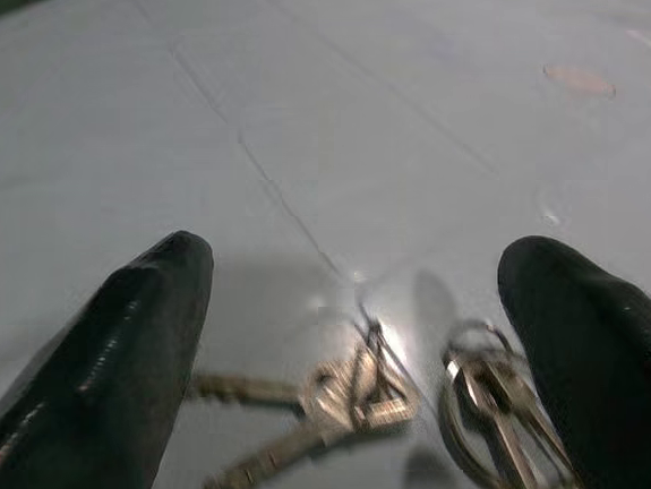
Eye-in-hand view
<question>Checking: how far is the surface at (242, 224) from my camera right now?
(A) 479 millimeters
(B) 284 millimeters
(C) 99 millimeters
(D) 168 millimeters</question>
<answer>D</answer>
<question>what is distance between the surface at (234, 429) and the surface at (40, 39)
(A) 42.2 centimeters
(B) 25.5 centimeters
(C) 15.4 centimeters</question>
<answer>B</answer>
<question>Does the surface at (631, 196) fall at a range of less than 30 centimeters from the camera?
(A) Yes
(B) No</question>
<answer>A</answer>
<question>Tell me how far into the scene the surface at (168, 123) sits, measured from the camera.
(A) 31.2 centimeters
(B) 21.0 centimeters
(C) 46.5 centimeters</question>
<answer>B</answer>
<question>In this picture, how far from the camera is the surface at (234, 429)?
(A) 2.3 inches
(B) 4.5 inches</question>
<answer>B</answer>
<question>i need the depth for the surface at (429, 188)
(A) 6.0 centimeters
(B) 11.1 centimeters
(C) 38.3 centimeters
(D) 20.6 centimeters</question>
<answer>D</answer>
